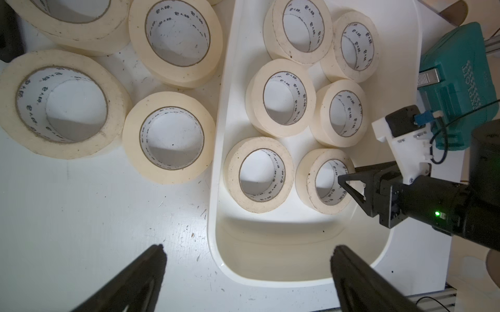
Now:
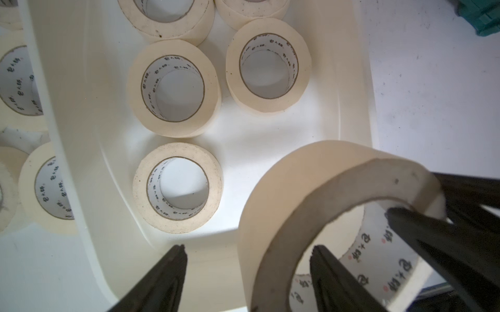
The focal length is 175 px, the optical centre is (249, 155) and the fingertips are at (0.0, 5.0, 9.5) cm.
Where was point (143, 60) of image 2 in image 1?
[273, 67]
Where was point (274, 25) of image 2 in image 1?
[357, 89]
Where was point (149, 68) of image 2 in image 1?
[274, 74]
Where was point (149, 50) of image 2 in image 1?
[279, 62]
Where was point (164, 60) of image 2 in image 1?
[284, 74]
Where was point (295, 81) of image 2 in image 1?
[356, 131]
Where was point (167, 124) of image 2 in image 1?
[272, 122]
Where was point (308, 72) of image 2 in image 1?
[365, 129]
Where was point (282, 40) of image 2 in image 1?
[356, 100]
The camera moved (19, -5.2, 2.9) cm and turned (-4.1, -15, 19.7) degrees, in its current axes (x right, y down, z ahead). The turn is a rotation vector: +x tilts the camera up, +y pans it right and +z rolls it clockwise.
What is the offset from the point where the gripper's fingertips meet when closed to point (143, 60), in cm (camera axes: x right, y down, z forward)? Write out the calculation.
In image 1: (273, 67)
Lens distortion: small
With the camera's turn undone = (273, 67) rotated by (4.1, 15, -19.7) degrees = (286, 34)
Disparity in x = 286 - 143 = 143 px
Pixels from centre = 286 - 249 = 37 px
Depth = (focal length * move right - pixels from centre * move ahead) / disparity = (175 * 19 - 37 * 2.9) / 143 = (3325 - 107.3) / 143 = 3217.7 / 143 = 22.5 cm
Right of the camera ~ -13.7 cm
Down from the camera ~ -11.5 cm
From the fingertips = (right, down, depth) - fingertips = (-13.7, -11.5, 22.5) - (0.0, 5.0, 9.5) = (-13.7, -16.5, 13.0) cm
Between the fingers? no
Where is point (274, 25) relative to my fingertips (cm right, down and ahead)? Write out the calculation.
In image 1: (357, 89)
Lens distortion: small
With the camera's turn undone = (357, 89) rotated by (4.1, 15, -19.7) degrees = (398, 7)
Disparity in x = 398 - 274 = 124 px
Pixels from centre = 398 - 249 = 149 px
Depth = (focal length * move right - pixels from centre * move ahead) / disparity = (175 * 19 - 149 * 2.9) / 124 = (3325 - 432.1) / 124 = 2892.9 / 124 = 23.3 cm
Right of the camera ~ 3.3 cm
Down from the camera ~ -16.2 cm
From the fingertips = (right, down, depth) - fingertips = (3.3, -16.2, 23.3) - (0.0, 5.0, 9.5) = (3.3, -21.2, 13.8) cm
Between the fingers? no
